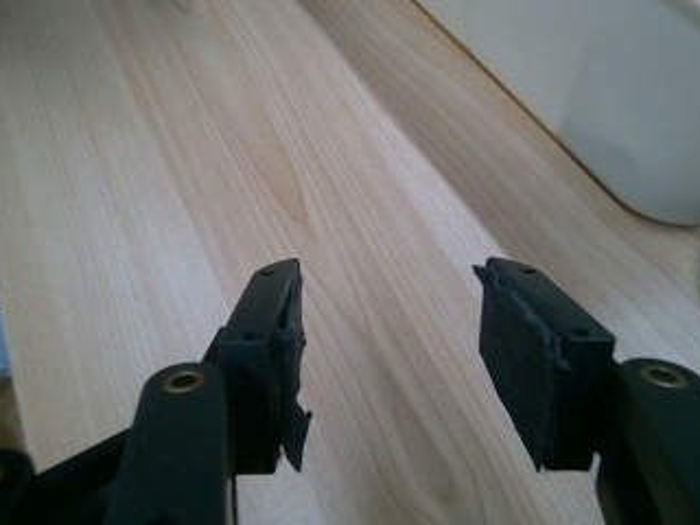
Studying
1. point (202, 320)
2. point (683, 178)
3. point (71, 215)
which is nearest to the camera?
point (683, 178)

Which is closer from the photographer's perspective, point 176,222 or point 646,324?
point 646,324

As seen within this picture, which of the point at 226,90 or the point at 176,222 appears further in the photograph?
the point at 226,90

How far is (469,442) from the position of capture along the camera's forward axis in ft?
0.469

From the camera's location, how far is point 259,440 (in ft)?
0.241

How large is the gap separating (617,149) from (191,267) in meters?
0.153

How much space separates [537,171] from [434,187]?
3.8cm

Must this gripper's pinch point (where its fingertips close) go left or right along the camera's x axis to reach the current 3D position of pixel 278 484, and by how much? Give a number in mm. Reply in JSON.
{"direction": "left", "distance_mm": 31}

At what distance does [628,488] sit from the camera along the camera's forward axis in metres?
0.062

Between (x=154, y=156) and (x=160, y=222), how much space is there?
0.112 ft

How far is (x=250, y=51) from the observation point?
8.82 inches

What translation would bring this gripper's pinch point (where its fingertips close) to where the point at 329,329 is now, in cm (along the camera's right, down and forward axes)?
(-1.6, 1.6, 5.1)

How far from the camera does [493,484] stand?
138 mm

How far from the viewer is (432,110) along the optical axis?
0.195m

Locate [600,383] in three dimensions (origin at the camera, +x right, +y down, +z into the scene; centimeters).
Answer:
(3.6, 1.7, 6.8)

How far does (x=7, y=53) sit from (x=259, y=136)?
0.161 meters

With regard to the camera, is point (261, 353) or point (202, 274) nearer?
point (261, 353)

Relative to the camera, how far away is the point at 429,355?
15.5cm

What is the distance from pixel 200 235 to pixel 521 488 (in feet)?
0.464

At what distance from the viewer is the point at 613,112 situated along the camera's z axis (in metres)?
0.142

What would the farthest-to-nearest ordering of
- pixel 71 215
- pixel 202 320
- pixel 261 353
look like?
pixel 71 215
pixel 202 320
pixel 261 353

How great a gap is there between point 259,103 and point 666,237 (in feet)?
0.549

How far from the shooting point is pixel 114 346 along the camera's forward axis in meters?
0.172

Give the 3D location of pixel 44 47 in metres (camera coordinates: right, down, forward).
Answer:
(-0.160, -0.113, 0.247)

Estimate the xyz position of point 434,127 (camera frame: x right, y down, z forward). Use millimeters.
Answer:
(34, -54, 191)

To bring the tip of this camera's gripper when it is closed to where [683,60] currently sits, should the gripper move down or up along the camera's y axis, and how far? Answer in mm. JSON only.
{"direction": "up", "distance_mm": 54}

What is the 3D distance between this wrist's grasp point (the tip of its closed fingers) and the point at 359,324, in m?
0.053
